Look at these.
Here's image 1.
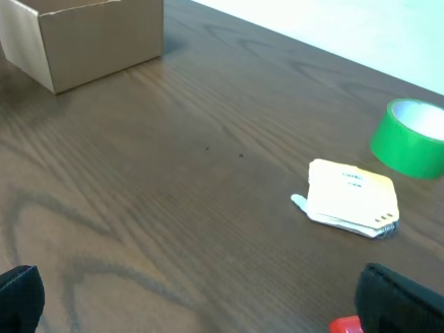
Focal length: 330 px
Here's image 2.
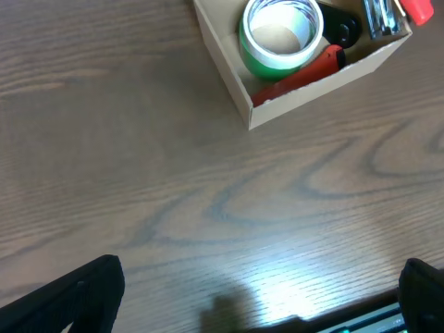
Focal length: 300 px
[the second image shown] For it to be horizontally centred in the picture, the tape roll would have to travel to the left.
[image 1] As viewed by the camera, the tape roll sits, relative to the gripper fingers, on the right.
